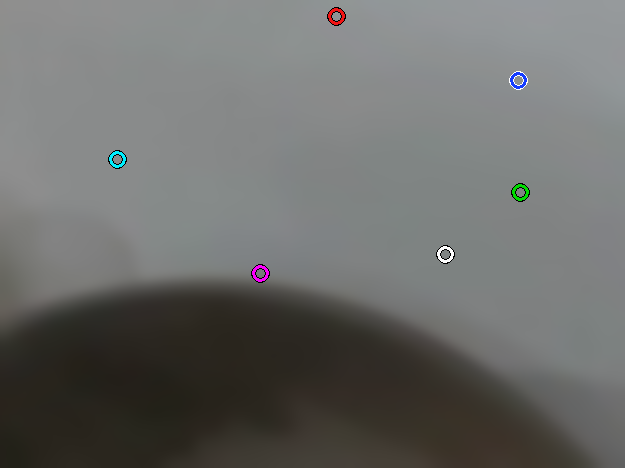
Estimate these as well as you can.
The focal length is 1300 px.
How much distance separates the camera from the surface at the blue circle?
35.6 centimetres.
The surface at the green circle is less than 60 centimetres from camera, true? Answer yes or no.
Yes.
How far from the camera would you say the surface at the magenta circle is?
35.2 centimetres.
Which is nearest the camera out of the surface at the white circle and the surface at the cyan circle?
The surface at the white circle.
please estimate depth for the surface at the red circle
39.2 centimetres.
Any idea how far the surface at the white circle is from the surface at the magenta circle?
5.1 centimetres.
